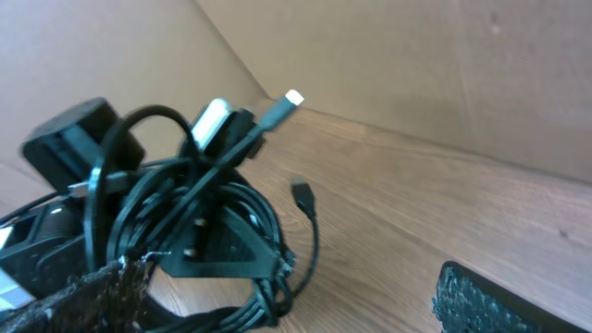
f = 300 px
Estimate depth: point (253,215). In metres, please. approximately 0.197 m
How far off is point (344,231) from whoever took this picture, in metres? approximately 0.516 m
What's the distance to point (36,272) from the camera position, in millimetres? approximately 244 mm
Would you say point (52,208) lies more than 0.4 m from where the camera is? no
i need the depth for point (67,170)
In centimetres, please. approximately 22.8 cm
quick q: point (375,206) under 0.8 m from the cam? yes
